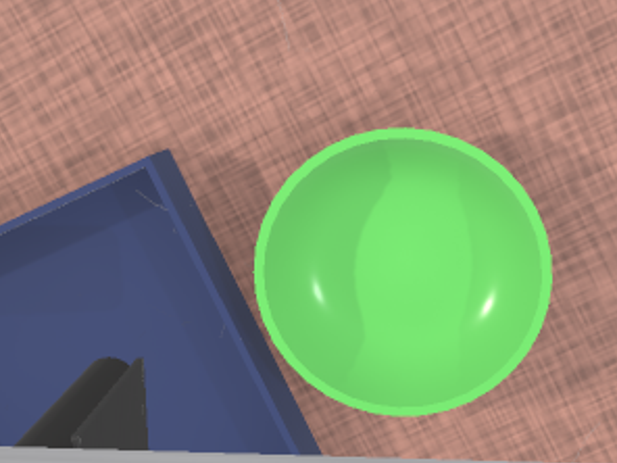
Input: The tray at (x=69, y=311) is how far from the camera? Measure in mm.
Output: 285
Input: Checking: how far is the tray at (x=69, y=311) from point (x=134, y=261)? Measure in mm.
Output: 29
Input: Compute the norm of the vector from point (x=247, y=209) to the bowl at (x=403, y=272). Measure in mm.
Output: 54
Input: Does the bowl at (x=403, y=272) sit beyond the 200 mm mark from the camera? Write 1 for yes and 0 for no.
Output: 1
